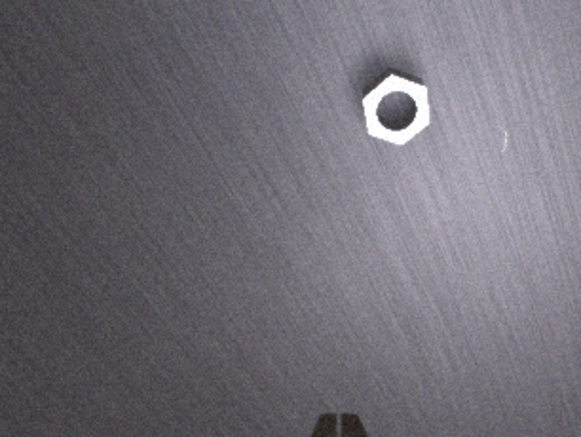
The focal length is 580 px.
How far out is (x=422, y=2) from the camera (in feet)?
0.582

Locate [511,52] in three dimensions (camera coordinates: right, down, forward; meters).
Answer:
(0.069, -0.051, 0.182)

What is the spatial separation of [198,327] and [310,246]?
6.1 cm

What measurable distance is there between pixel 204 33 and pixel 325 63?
0.038 metres

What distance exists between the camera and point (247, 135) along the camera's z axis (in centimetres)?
20.1

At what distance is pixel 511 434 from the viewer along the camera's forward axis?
0.854 feet

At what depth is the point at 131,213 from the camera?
8.57 inches

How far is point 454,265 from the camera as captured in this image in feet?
0.718

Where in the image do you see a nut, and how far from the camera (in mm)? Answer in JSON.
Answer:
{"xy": [409, 120], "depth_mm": 188}

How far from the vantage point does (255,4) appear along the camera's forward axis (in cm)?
18.2

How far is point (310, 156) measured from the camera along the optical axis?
203 millimetres

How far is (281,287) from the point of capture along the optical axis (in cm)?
22.9

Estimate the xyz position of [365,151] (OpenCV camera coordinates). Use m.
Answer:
(0.026, -0.023, 0.200)
